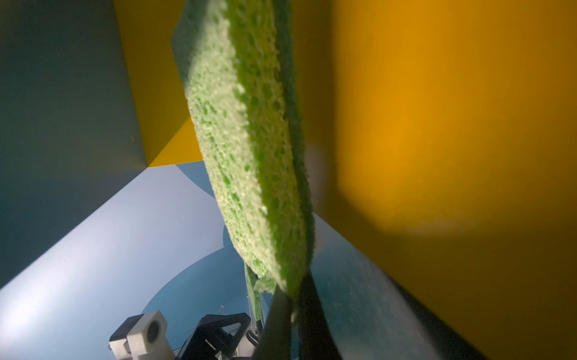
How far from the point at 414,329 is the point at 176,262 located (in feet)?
2.320

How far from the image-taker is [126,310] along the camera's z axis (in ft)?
1.965

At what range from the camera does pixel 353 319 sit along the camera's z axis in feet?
0.361

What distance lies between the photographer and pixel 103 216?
1.702 feet

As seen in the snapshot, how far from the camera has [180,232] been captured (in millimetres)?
601

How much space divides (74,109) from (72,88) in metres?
0.013

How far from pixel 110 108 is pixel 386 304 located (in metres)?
0.243

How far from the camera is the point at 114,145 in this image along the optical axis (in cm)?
18.0

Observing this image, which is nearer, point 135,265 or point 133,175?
point 133,175

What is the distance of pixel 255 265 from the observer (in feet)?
0.310

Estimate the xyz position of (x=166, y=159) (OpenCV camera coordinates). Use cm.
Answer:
(-15.6, -0.8, 25.7)

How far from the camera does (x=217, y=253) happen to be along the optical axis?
0.662 meters

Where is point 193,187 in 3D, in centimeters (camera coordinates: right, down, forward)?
(-27.6, 5.4, 58.1)

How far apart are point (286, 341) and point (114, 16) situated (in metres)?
0.306

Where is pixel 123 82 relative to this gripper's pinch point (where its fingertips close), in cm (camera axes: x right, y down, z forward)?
(-17.4, -13.4, 11.8)

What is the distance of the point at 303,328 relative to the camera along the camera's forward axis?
0.212ft

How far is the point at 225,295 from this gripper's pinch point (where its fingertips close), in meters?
0.762

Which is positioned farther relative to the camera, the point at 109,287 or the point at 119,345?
the point at 109,287

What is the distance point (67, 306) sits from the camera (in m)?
0.541

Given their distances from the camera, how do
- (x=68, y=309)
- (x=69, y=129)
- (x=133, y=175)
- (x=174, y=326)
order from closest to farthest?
(x=69, y=129) < (x=133, y=175) < (x=68, y=309) < (x=174, y=326)

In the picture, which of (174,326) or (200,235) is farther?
(174,326)

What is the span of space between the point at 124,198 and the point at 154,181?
3.08 inches

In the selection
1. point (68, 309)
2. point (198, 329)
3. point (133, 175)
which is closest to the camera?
point (133, 175)

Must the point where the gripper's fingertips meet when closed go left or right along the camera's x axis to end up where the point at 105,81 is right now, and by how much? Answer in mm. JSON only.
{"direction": "left", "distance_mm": 161}

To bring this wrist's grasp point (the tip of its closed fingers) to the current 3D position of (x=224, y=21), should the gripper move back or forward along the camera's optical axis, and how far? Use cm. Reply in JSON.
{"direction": "back", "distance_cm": 4.0}

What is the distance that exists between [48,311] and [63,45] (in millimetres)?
756

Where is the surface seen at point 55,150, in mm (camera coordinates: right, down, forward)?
(-135, -9, 116)
